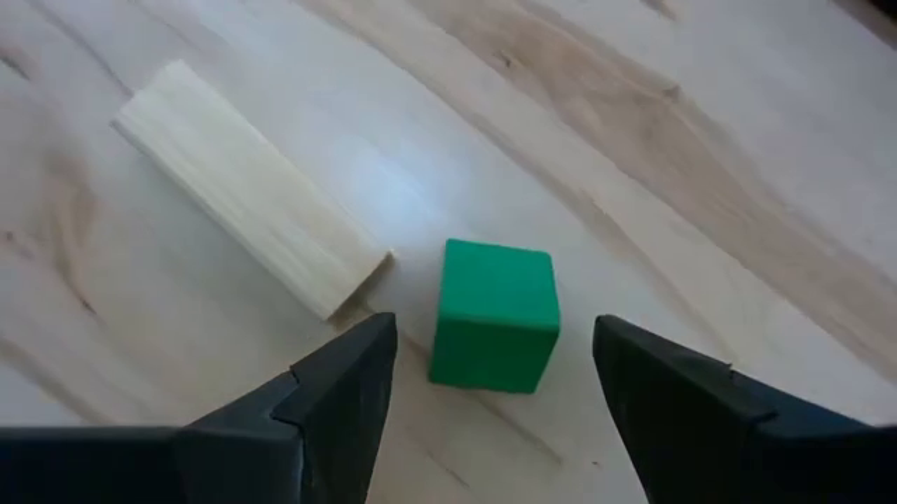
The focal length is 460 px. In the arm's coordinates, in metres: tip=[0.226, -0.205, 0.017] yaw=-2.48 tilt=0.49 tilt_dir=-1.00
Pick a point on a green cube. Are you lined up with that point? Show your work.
Green cube: at (494, 315)
Where the gripper would land: (500, 332)
Error right in the picture ~ -0.002 m
Error up in the picture ~ 0.004 m
Picture right, in the arm's axes = (cos(yaw), sin(yaw)) = (cos(-2.48), sin(-2.48)) = (-0.789, -0.614)
Picture up, in the arm's axes = (-sin(yaw), cos(yaw)) = (0.614, -0.789)
Move = error right * picture right + error up * picture up = -0.002 * (-0.789, -0.614) + 0.004 * (0.614, -0.789) = (0.004, -0.002) m
Goal = tip + move = (0.226, -0.205) + (0.004, -0.002) = (0.230, -0.207) m
Length of the move = sqrt(0.004**2 + (-0.002)**2) = 0.004 m
Lined up (within 0.02 m)? 0.004 < 0.02, so yes
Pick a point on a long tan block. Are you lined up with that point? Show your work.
Long tan block: at (252, 210)
Where the gripper would land: (500, 332)
Error right in the picture ~ -0.065 m
Error up in the picture ~ 0.032 m
Picture right, in the arm's axes = (cos(yaw), sin(yaw)) = (cos(-2.48), sin(-2.48)) = (-0.789, -0.614)
Picture up, in the arm's axes = (-sin(yaw), cos(yaw)) = (0.614, -0.789)
Move = error right * picture right + error up * picture up = -0.065 * (-0.789, -0.614) + 0.032 * (0.614, -0.789) = (0.071, 0.015) m
Goal = tip + move = (0.226, -0.205) + (0.071, 0.015) = (0.297, -0.190) m
Length of the move = sqrt(0.071**2 + 0.015**2) = 0.073 m
Lined up (within 0.02 m)? 0.073 >= 0.02, so no
